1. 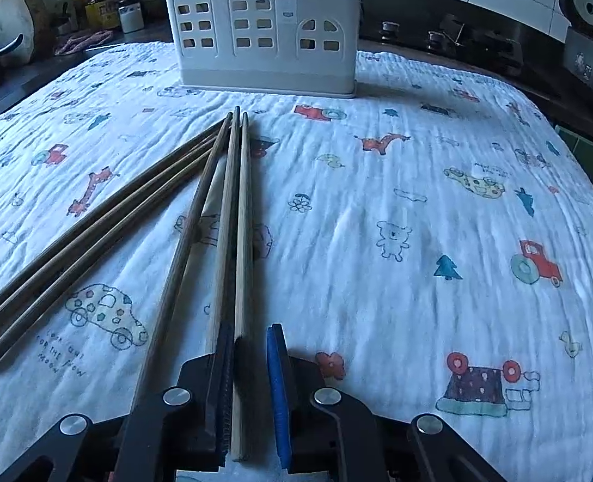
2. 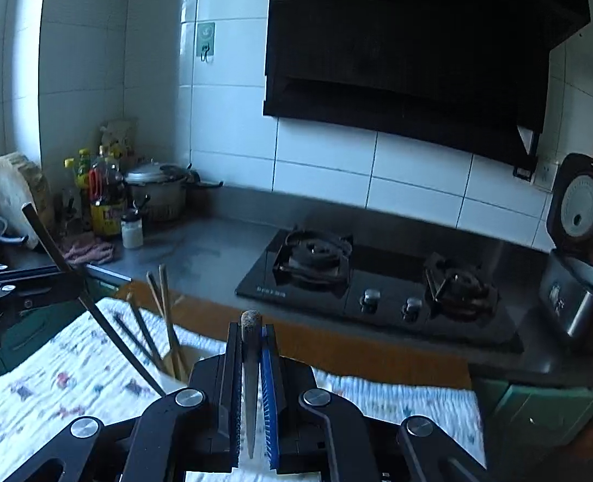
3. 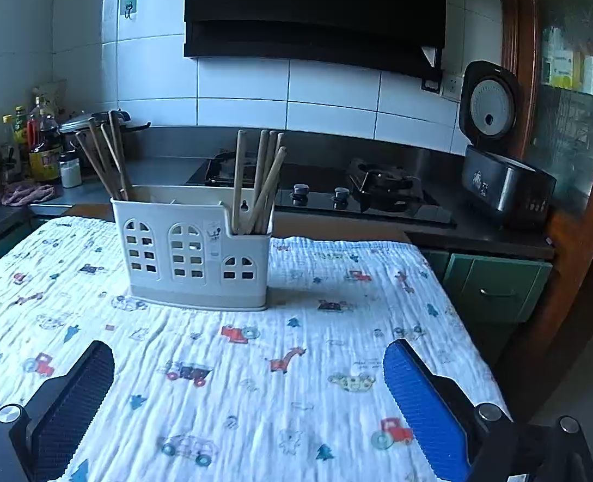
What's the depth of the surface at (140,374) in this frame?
29.9 centimetres

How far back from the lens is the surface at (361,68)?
107.2 centimetres

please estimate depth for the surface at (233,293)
40.9 centimetres

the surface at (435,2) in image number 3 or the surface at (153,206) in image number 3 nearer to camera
the surface at (153,206) in image number 3

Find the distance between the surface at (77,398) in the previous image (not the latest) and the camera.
39.6 centimetres

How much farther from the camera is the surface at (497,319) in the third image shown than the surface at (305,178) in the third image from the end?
65.3 centimetres

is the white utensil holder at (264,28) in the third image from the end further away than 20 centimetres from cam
yes

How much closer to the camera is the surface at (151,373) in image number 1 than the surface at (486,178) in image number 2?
86.0 centimetres

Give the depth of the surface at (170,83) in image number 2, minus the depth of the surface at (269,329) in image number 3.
68.9 centimetres

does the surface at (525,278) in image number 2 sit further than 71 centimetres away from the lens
yes

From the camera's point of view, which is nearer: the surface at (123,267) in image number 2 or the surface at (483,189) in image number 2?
the surface at (123,267) in image number 2

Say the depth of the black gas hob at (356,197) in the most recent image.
92.9 centimetres

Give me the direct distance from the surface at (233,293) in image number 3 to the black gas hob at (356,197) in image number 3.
60.6 centimetres

